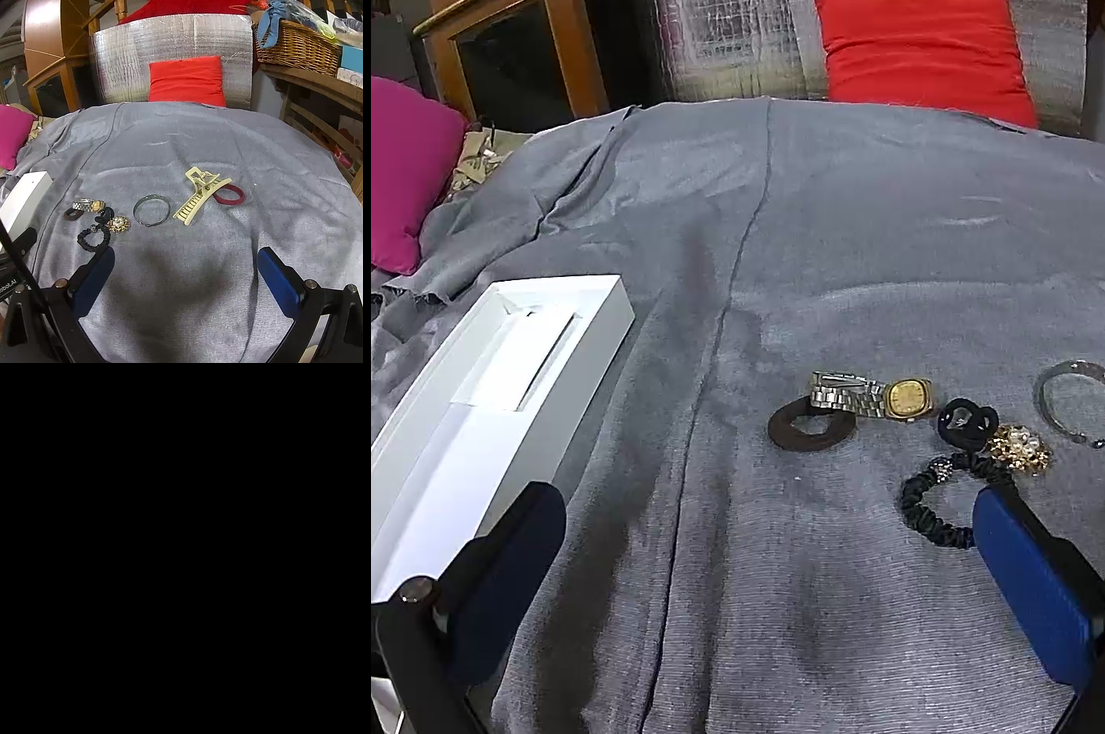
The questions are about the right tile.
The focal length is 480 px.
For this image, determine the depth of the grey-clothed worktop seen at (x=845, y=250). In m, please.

0.404

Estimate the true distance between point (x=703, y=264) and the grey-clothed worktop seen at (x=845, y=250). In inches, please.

5.0

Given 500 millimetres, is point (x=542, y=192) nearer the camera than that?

no

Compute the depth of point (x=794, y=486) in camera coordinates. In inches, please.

9.3

